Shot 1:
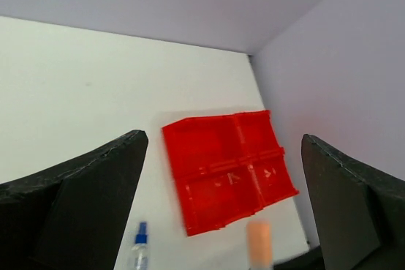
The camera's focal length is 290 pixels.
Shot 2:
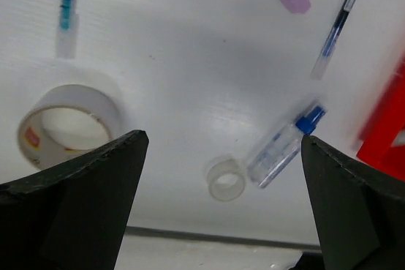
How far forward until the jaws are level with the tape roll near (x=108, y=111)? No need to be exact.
10 cm or so.
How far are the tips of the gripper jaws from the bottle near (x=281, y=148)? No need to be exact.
Something like 23 cm.
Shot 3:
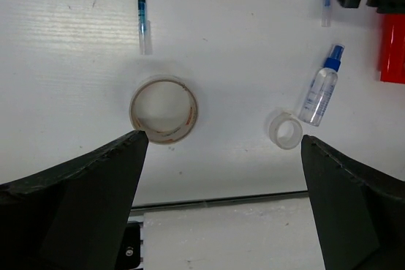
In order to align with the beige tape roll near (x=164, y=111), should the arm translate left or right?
Left!
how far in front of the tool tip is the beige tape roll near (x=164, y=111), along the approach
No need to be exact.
Around 17 cm to go.
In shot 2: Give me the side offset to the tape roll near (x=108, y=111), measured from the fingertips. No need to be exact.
12 cm left, more or less.
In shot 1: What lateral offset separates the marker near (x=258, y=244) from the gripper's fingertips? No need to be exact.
3 cm right or so.
